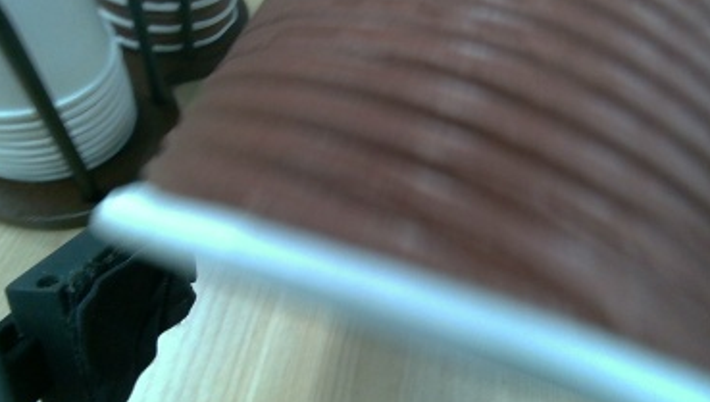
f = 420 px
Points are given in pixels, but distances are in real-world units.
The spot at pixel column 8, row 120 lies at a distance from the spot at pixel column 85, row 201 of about 0.047 m.
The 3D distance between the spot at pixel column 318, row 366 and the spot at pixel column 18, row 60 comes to 0.157 m.
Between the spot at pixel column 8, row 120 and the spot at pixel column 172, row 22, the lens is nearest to the spot at pixel column 8, row 120.
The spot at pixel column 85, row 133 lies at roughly 0.179 m from the camera.
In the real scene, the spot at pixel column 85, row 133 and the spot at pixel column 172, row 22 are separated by 0.082 m, point to point.
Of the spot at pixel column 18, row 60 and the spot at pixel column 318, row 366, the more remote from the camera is the spot at pixel column 318, row 366.
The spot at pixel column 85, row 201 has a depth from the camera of 0.189 m.
